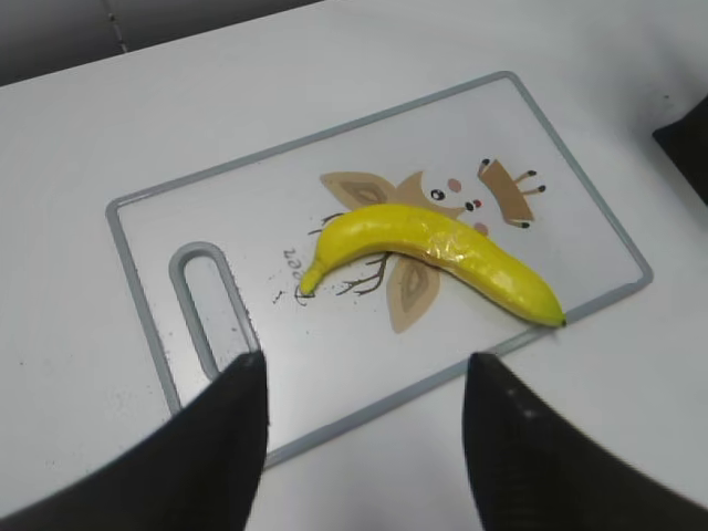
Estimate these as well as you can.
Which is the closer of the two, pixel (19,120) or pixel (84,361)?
Pixel (84,361).
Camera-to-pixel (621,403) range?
About 37.3 cm from the camera.
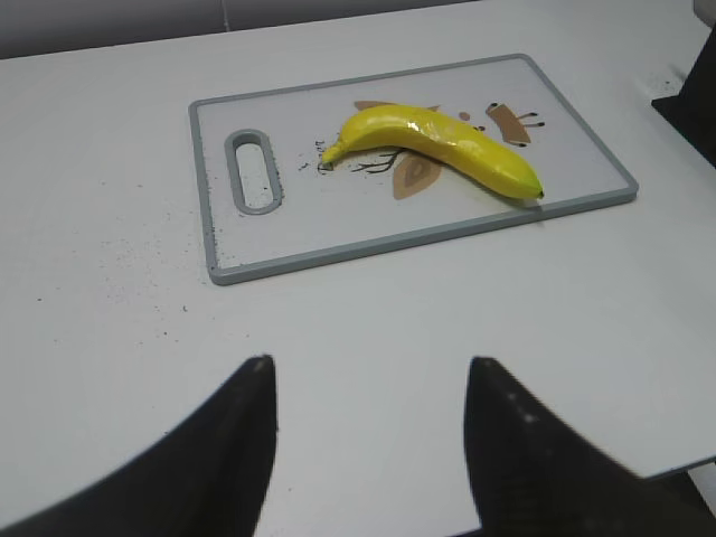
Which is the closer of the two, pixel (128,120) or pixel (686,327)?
Pixel (686,327).
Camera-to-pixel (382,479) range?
About 31.1 cm from the camera.
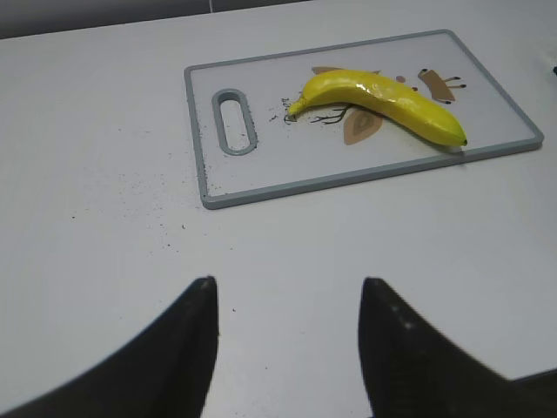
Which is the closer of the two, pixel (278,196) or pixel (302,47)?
Pixel (278,196).
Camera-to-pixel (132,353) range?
About 8.0 cm from the camera.
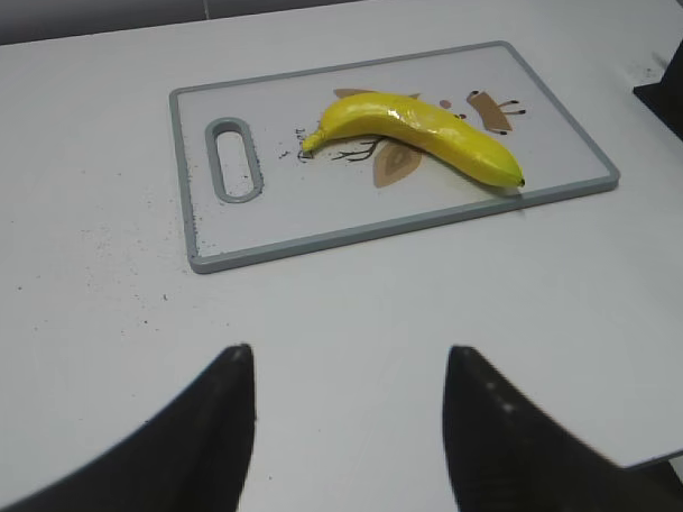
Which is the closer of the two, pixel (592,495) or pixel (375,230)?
Pixel (592,495).
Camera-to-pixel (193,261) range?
About 39.7 cm from the camera.
